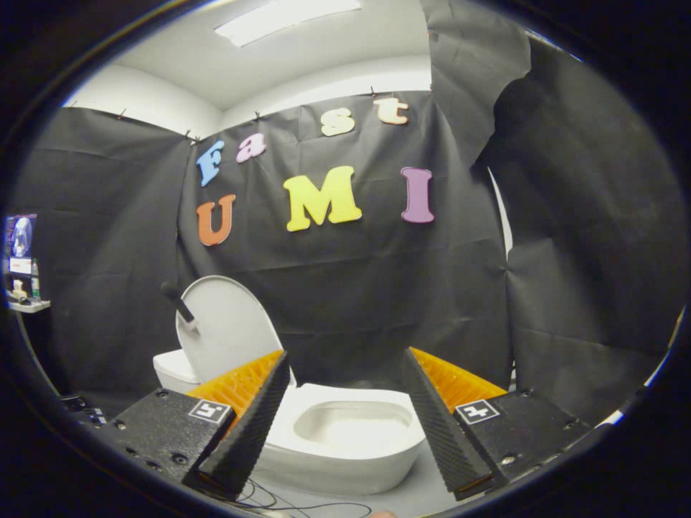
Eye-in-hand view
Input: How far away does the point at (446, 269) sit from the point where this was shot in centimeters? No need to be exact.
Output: 101
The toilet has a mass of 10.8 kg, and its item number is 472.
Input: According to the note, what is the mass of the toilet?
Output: The toilet has a mass of 10.8 kg.
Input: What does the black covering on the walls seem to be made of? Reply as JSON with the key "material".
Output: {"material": "fabric or thin sheeting"}
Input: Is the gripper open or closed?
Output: It is open.
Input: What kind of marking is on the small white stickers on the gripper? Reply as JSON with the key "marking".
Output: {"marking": "black and white square code pattern"}
